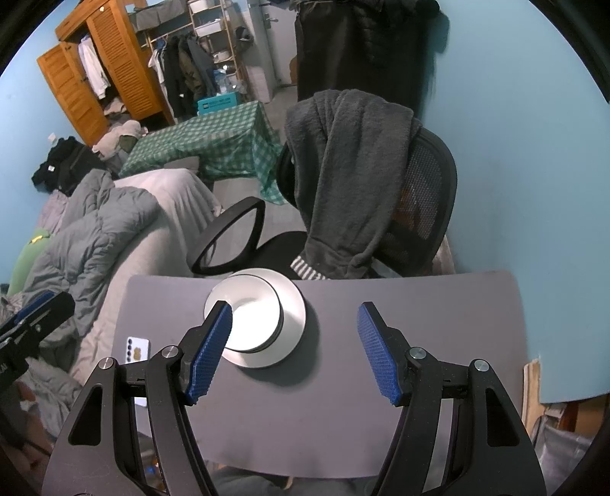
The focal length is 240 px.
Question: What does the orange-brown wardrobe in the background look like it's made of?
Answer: Wood, with slatted doors.

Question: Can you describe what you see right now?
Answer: I see a grey table with a white bowl or plate stacked on another and a phone on it, with a black office chair behind it and a bedroom with a messy bed, a checked green cloth and an open wardrobe in the background.

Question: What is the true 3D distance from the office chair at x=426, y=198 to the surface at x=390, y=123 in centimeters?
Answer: 14.4 cm.

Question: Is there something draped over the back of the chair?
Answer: Yes, a dark grey piece of fabric is hanging over it.

